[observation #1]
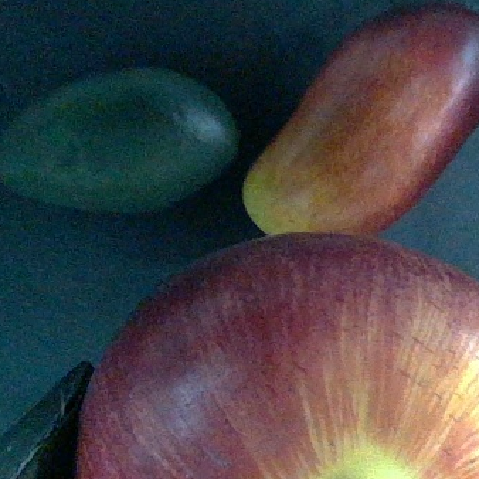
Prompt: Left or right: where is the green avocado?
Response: left

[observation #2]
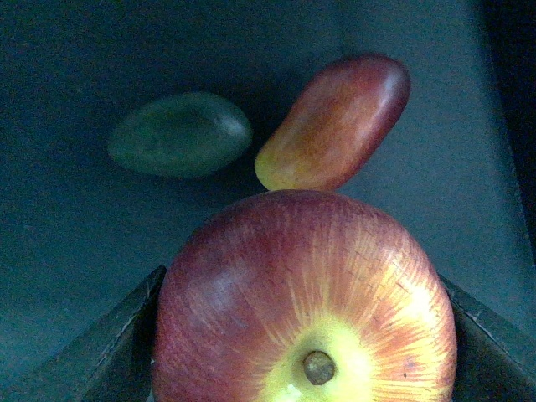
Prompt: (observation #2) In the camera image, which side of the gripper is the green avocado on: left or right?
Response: left

